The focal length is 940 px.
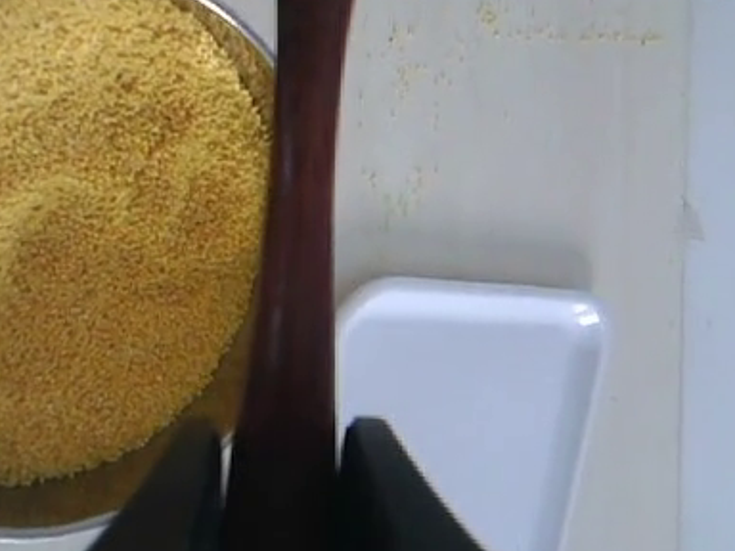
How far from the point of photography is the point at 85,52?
9.05 inches

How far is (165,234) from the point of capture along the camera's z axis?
0.853 feet

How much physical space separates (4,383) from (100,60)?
0.283ft

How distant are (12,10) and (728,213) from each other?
16.78 inches

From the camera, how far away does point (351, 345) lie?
0.384 metres

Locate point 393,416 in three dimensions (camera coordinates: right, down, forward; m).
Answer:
(0.011, 0.061, 0.412)

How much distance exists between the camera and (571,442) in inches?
20.15

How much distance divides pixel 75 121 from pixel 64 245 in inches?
1.33

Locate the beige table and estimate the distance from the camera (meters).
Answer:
(481, 48), 0.403 meters

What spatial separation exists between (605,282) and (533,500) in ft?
0.393

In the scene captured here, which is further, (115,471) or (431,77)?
(431,77)

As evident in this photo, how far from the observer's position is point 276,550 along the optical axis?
10.1 centimetres

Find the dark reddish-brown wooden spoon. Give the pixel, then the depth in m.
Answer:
(301, 201), 0.106 m

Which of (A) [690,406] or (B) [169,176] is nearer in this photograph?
(B) [169,176]

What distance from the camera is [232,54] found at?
25.1cm

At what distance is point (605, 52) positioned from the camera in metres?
0.468

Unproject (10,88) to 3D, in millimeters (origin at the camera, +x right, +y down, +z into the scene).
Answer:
(-86, -45, 220)

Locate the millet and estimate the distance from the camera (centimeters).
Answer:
[60,222], 24.4 centimeters

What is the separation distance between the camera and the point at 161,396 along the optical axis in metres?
0.269
